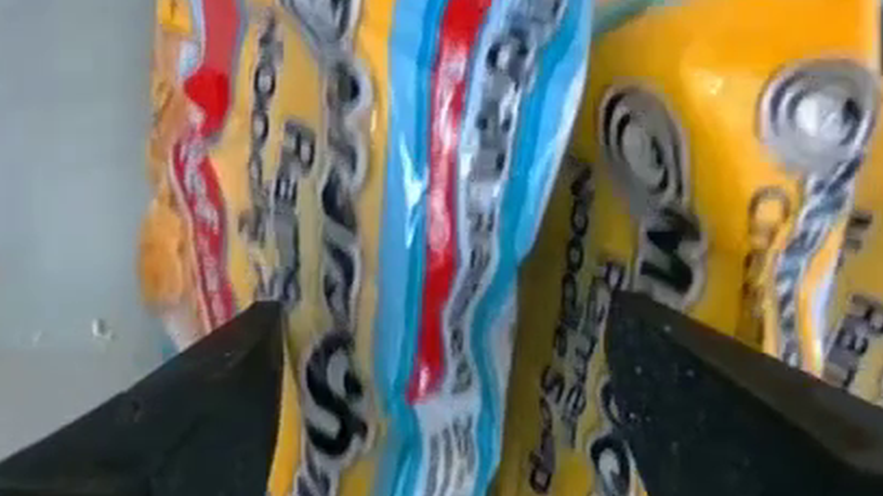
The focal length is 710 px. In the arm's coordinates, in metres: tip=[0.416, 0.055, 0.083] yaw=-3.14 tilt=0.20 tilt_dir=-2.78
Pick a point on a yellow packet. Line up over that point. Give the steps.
Yellow packet: pixel (392, 159)
Where the gripper would land: (350, 201)
Gap right in the picture ≈ -0.010 m, after correcting for the viewing angle (in raw pixels, the point is right of the landing spot)
Gap up in the picture ≈ 0.031 m
Picture right, in the arm's axes = (cos(yaw), sin(yaw)) = (cos(-3.14), sin(-3.14)) = (-1.000, -0.002)
Picture up, in the arm's axes = (-sin(yaw), cos(yaw)) = (0.002, -1.000)
Move = gap right × picture right + gap up × picture up = -0.010 × (-1.000, -0.002) + 0.031 × (0.002, -1.000) = (0.010, -0.031) m
Goal = tip + move = (0.416, 0.055) + (0.010, -0.031) = (0.426, 0.024) m
Length of the move = √(0.010² + (-0.031)²) = 0.033 m
Lined up before moving (within 0.02 m)? 0.033 ≥ 0.02, so no
